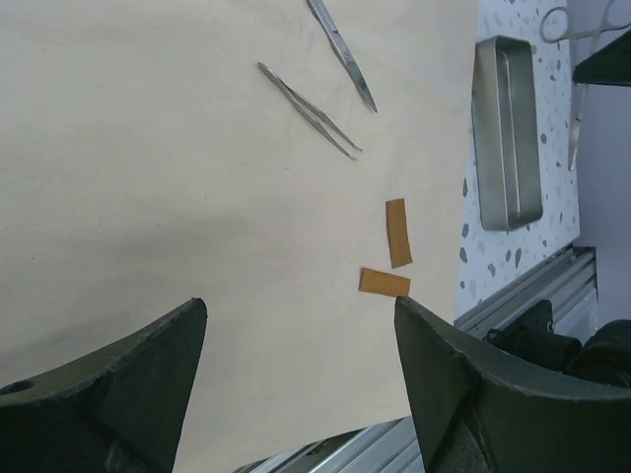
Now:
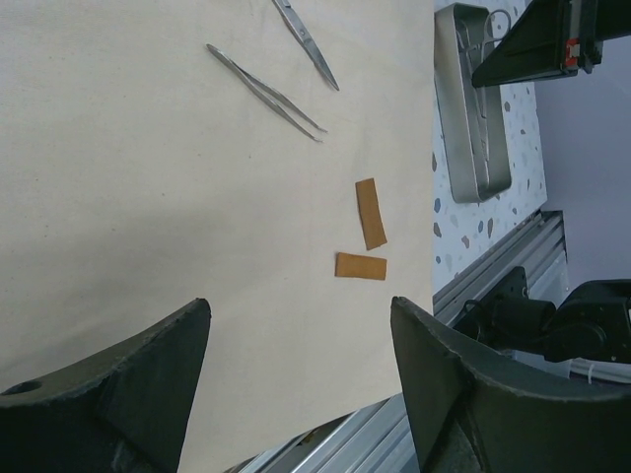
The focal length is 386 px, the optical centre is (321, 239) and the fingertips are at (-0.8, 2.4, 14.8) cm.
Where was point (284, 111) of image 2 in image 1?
[324, 128]
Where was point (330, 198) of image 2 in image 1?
[360, 214]
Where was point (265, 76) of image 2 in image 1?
[309, 94]
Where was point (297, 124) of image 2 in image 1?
[334, 141]
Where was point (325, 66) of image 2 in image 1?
[366, 89]
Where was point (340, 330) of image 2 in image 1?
[360, 344]
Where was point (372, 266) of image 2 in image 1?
[395, 284]
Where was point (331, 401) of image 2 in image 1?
[345, 414]
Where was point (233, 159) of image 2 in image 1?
[272, 170]
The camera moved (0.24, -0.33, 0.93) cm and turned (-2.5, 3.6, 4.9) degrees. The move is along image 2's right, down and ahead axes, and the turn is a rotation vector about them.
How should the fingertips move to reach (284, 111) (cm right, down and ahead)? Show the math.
In image 1: (324, 128)
Lens distortion: small
Without the rotation = (324, 128) rotated by (2.5, -3.6, -4.9) degrees = (289, 110)
Shift in x = 289 - 284 = 5 px, too small to triangulate
Depth ≈ 26.3 cm
Right of the camera = (x - centre x) * depth / focal length = (284 - 321) * 26.3 / 386 = -2.5 cm
Down from the camera = (y - centre y) * depth / focal length = (111 - 239) * 26.3 / 386 = -8.7 cm
Offset = (right, down, depth) - fingertips = (-2.5, -8.7, 26.3) - (-0.8, 2.4, 14.8) = (-1.7, -11.1, 11.5) cm
Between the fingers? no
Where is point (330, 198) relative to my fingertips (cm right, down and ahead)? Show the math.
In image 1: (360, 214)
Lens distortion: small
Without the rotation = (360, 214) rotated by (2.5, -3.6, -4.9) degrees = (333, 195)
Shift in x = 333 - 330 = 3 px, too small to triangulate
Depth ≈ 29.3 cm
Right of the camera = (x - centre x) * depth / focal length = (330 - 321) * 29.3 / 386 = 0.7 cm
Down from the camera = (y - centre y) * depth / focal length = (198 - 239) * 29.3 / 386 = -3.1 cm
Offset = (right, down, depth) - fingertips = (0.7, -3.1, 29.3) - (-0.8, 2.4, 14.8) = (1.5, -5.5, 14.5) cm
Between the fingers? no
